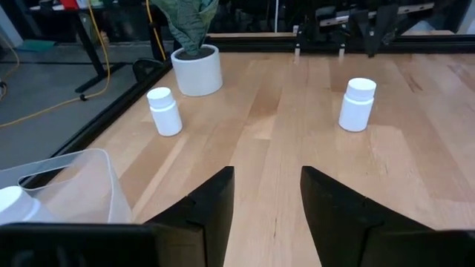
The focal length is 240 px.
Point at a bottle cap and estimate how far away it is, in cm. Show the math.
Pixel: (160, 99)
Endpoints: (148, 101), (171, 94)
Size in pixels = √((171 − 148)² + (101 − 94)²) = 24 px
Physical size ≈ 3.4 cm
Distance from the camera = focal length × physical size ÷ size in pixels = 240 × 3.4 ÷ 24 = 34.0 cm
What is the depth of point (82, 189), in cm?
30.8
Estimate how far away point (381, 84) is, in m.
0.46
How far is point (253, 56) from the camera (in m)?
0.62
